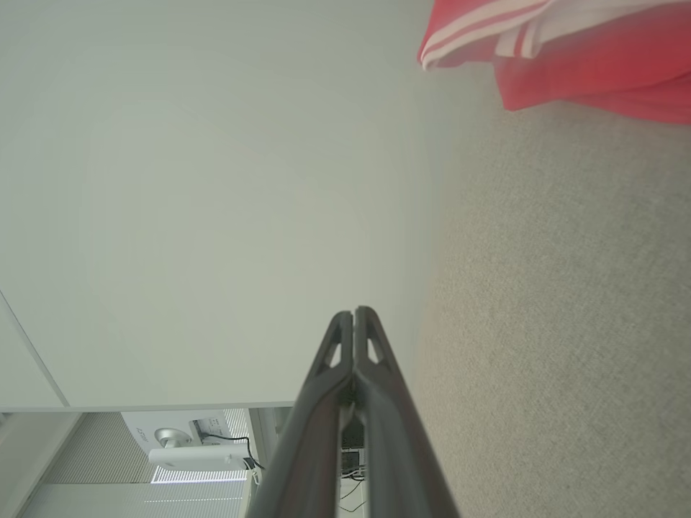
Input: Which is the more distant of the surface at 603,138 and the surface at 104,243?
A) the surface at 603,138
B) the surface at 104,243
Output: B) the surface at 104,243
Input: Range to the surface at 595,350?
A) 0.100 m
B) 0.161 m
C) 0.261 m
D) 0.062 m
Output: B) 0.161 m
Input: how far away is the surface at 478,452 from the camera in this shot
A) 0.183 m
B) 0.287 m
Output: B) 0.287 m
